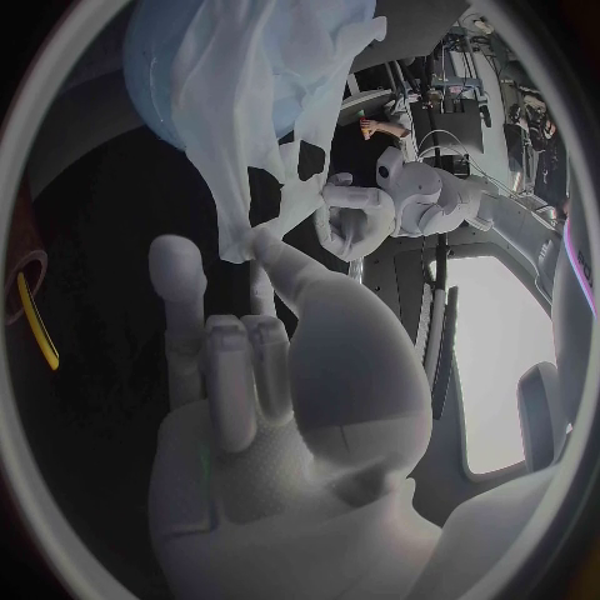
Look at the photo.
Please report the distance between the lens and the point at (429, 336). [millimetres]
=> 461 millimetres
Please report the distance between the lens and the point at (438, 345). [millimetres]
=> 427 millimetres
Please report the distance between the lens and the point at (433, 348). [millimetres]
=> 435 millimetres
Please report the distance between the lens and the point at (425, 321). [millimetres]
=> 480 millimetres
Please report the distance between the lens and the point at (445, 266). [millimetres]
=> 481 millimetres
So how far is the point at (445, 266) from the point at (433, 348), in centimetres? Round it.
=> 26 centimetres
